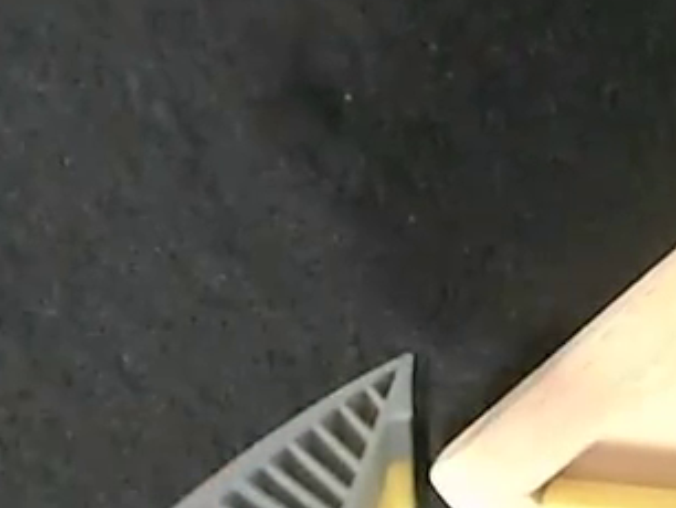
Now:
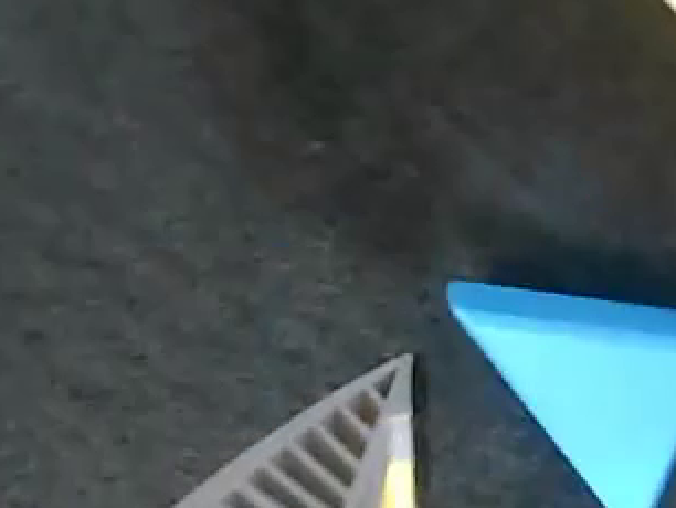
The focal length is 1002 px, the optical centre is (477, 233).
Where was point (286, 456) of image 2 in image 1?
on the gripper
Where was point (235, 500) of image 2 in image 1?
on the gripper
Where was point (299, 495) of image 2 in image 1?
on the gripper
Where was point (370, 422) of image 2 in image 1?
on the gripper
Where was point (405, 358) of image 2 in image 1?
on the gripper
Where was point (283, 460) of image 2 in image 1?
on the gripper
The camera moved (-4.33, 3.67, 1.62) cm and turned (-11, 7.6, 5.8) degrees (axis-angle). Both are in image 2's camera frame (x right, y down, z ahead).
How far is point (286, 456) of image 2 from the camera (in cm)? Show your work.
In image 1: it moves with the camera, so can't triangulate
Estimated depth ≈ 10.6 cm
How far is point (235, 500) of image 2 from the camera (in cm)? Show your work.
In image 1: it moves with the camera, so can't triangulate
Estimated depth ≈ 9.9 cm
